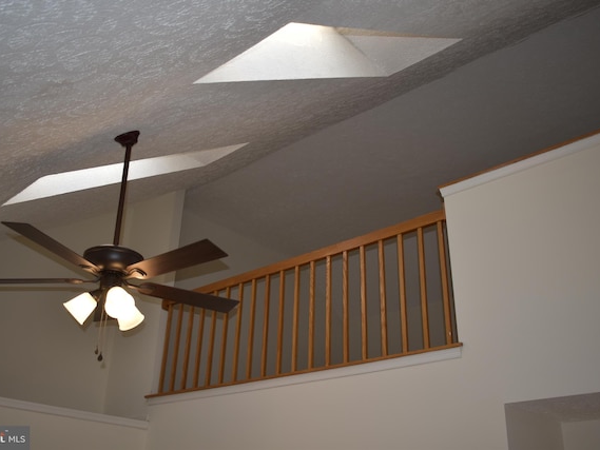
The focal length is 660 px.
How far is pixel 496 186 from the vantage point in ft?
12.6

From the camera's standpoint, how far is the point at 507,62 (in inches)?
185

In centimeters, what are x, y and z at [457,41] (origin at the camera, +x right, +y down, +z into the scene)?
(102, -119, 430)

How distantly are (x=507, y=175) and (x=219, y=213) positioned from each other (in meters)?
3.57

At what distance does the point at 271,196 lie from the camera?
6427 millimetres

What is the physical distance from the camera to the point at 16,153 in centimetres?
343

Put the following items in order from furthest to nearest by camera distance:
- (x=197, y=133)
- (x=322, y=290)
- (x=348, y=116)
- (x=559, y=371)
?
(x=322, y=290)
(x=348, y=116)
(x=197, y=133)
(x=559, y=371)

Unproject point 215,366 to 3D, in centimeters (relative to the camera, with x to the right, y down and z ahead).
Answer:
(-80, 134, 626)

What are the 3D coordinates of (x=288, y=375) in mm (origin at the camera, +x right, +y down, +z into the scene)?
(-75, 975, 4281)

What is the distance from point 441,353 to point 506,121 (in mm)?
2373

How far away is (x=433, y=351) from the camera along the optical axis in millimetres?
3679

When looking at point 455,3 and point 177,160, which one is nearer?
point 455,3

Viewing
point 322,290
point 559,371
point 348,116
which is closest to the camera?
point 559,371

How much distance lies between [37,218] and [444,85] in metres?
3.22

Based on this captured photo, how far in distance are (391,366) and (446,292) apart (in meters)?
0.53

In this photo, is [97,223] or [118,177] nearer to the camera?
[118,177]

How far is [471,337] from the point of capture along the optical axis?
3596 mm

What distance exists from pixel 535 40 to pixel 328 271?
6.88ft

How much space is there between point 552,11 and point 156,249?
147 inches

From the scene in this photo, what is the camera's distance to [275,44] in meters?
3.94

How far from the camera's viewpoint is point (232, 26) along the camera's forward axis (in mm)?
2990

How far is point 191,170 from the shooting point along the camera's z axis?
18.2ft

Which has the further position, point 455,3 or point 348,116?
point 348,116
